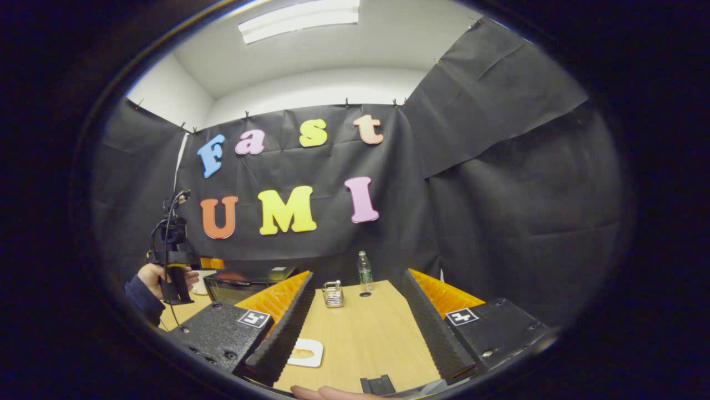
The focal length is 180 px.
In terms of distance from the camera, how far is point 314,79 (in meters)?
1.504

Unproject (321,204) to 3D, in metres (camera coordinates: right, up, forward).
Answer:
(-0.211, -0.004, 1.081)

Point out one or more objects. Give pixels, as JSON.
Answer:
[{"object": "small white plate", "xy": [304, 348]}]

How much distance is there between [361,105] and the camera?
4.297 feet

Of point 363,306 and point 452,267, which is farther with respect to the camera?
point 452,267

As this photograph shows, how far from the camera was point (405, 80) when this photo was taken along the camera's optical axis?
5.287ft

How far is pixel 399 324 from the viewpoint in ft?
1.387

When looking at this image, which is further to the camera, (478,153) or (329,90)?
(329,90)

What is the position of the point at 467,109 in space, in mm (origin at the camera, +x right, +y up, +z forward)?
(540, 521, 622)

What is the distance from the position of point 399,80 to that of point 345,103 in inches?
36.66

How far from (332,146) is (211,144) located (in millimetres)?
1076

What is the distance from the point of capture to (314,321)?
50.0 centimetres

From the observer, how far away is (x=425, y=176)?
1.082m

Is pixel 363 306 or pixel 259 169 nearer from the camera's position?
pixel 363 306

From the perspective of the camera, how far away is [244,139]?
1110mm

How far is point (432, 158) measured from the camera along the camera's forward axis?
990mm

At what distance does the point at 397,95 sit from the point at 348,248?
1647mm

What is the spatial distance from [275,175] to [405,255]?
1.008 m
